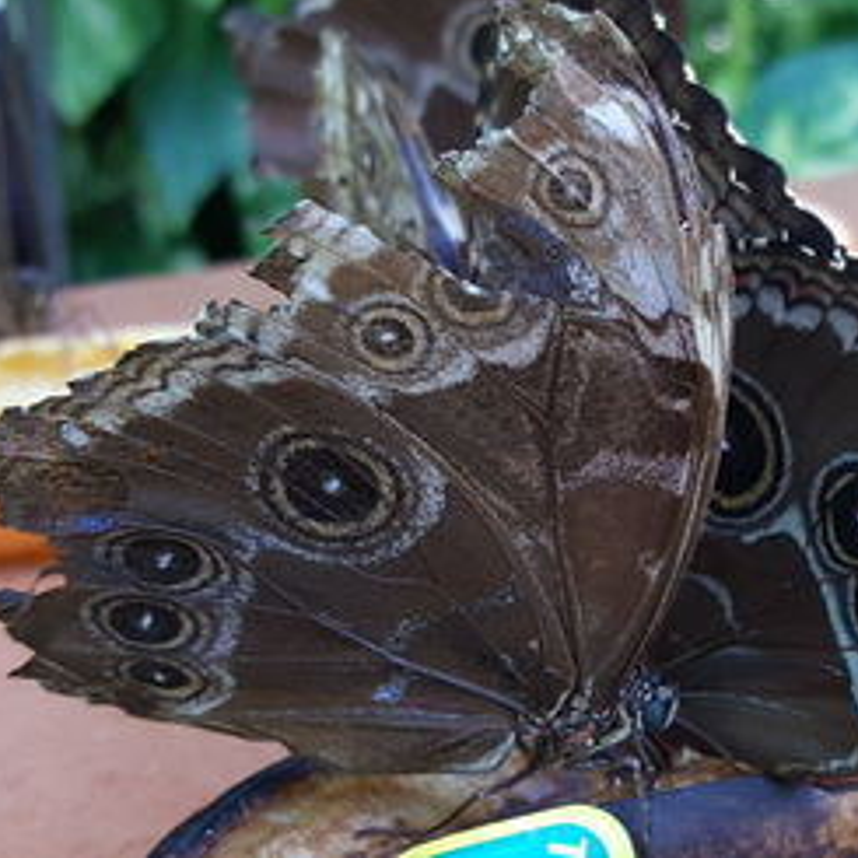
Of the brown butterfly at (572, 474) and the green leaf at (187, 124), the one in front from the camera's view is the brown butterfly.
